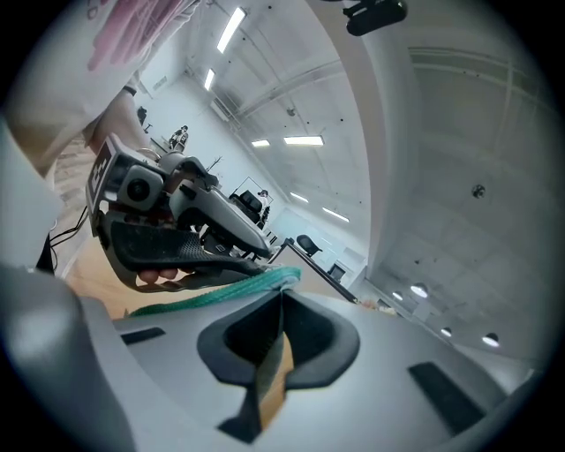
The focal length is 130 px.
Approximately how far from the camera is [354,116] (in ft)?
6.745

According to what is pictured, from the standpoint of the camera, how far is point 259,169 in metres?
5.976

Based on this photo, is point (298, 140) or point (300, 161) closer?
point (298, 140)

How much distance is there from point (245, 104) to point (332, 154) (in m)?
3.225

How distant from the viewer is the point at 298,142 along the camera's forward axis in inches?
108.43

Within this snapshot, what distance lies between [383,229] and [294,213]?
458.4cm

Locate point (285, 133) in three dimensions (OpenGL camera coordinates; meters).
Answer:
(0.127, 2.932, -3.887)

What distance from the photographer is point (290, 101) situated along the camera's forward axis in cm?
263.7

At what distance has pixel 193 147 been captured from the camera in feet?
13.187

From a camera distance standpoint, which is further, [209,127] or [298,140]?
[209,127]

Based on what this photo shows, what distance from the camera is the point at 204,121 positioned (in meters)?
3.817

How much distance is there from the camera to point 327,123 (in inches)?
104.23

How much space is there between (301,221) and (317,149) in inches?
129.18

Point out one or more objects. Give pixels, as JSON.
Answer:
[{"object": "green band", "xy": [222, 292]}]

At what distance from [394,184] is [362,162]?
1.984 metres

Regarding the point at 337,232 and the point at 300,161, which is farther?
the point at 337,232

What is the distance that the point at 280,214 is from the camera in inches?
255.95

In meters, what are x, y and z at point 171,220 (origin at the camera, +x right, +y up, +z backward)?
(-0.120, 0.003, -0.121)
